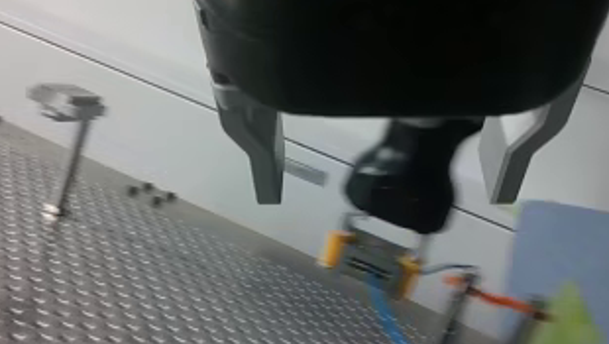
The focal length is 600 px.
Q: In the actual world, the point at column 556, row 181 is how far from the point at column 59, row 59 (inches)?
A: Looks like 39.9 inches.
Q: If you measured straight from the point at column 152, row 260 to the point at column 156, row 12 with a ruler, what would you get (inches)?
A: It comes to 32.4 inches.
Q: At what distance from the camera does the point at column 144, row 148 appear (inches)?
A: It's 47.2 inches away.
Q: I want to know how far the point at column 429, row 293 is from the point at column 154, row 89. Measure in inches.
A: The distance is about 25.7 inches.
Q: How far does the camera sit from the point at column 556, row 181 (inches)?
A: The depth is 45.0 inches.
